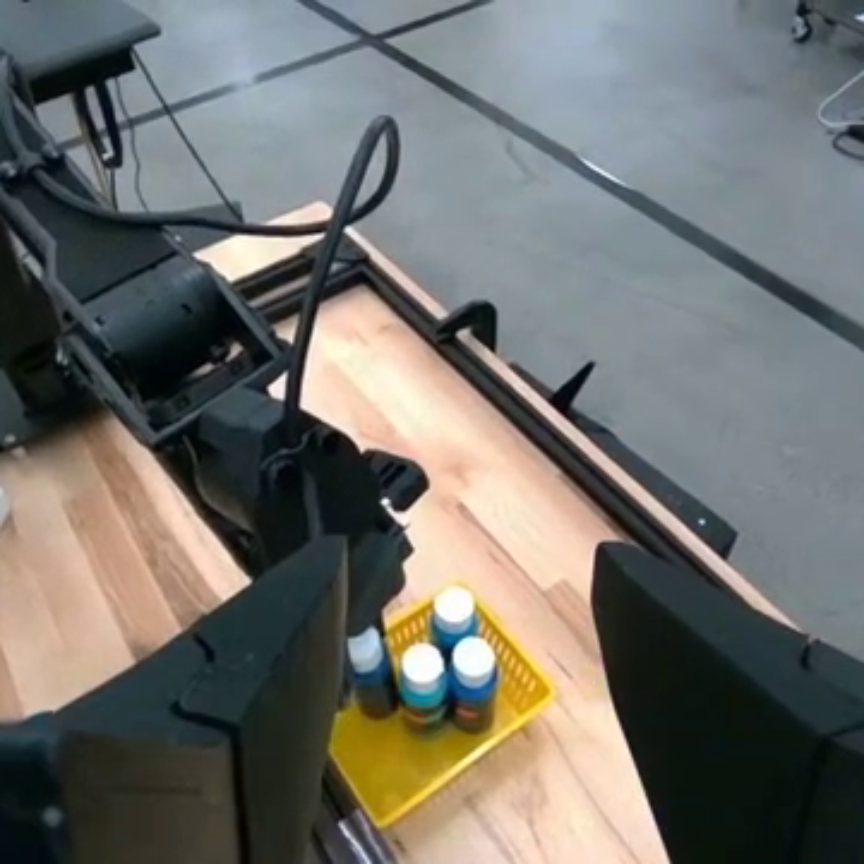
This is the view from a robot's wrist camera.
From fingertips to the small teal bottle at (476, 668), what's the distance? Use centimeters. 41.6 centimeters from the fingertips.
